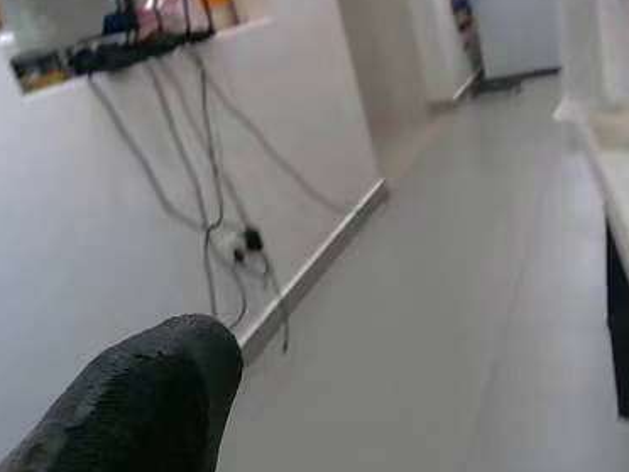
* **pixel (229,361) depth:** 9.5 centimeters.
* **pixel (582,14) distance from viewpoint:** 55.4 centimeters.
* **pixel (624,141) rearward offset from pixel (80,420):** 47.6 centimeters.
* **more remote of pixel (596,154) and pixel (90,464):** Pixel (596,154).
